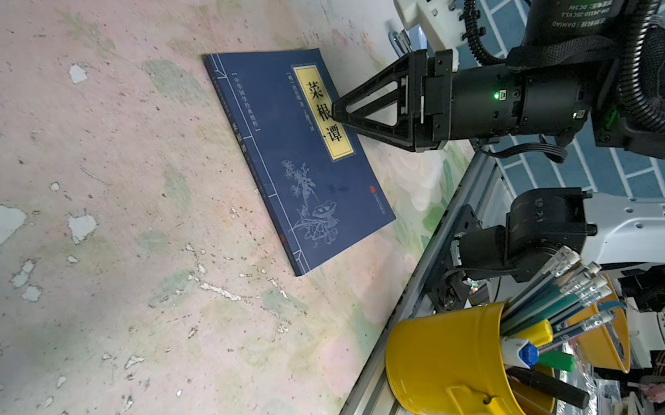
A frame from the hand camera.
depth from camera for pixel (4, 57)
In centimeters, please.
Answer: That's 19.2 cm.
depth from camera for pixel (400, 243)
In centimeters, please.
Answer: That's 41.0 cm.
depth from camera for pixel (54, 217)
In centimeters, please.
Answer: That's 18.3 cm.
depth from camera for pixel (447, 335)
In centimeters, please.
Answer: That's 29.2 cm.
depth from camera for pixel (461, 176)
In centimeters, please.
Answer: That's 58.7 cm.
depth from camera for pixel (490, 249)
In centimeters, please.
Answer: That's 42.8 cm.
